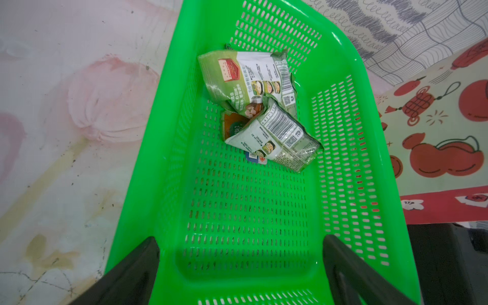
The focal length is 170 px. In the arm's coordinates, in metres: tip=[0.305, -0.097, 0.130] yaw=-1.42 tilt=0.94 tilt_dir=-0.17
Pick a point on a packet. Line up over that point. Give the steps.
Packet: pixel (241, 75)
Going straight down, the gripper lands at: (201, 236)
Gap right in the picture ≈ 0.020 m
Gap up in the picture ≈ 0.162 m
Picture right, in the arm's axes = (cos(yaw), sin(yaw)) = (cos(-1.42), sin(-1.42)) = (0.150, -0.989)
Picture up, in the arm's axes = (-sin(yaw), cos(yaw)) = (0.989, 0.150)
Move = gap right · picture right + gap up · picture up = 0.020 · (0.150, -0.989) + 0.162 · (0.989, 0.150) = (0.163, 0.005) m
Goal = tip + move = (0.305, -0.097) + (0.163, 0.005) = (0.468, -0.092) m
Distance to move = √(0.163² + 0.005²) = 0.163 m
Lined up before moving (within 0.02 m)? 0.163 ≥ 0.02, so no
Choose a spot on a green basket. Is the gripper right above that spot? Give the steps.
Green basket: pixel (239, 219)
Going straight down, the gripper lands at: (201, 236)
Gap right in the picture ≈ 0.046 m
Gap up in the picture ≈ 0.016 m
Picture right, in the arm's axes = (cos(yaw), sin(yaw)) = (cos(-1.42), sin(-1.42)) = (0.150, -0.989)
Picture up, in the arm's axes = (-sin(yaw), cos(yaw)) = (0.989, 0.150)
Move = gap right · picture right + gap up · picture up = 0.046 · (0.150, -0.989) + 0.016 · (0.989, 0.150) = (0.023, -0.043) m
Goal = tip + move = (0.305, -0.097) + (0.023, -0.043) = (0.328, -0.140) m
Distance to move = √(0.023² + (-0.043)²) = 0.049 m
Lined up (within 0.02 m)? 0.049 ≥ 0.02, so no
